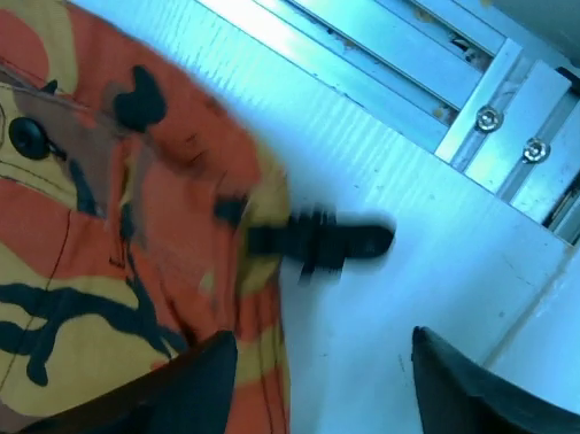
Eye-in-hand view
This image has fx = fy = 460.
Before I pick it up, is the dark button wider than 50 mm? Yes or no?
No.
What's the range from the camera to the dark button?
204 mm.
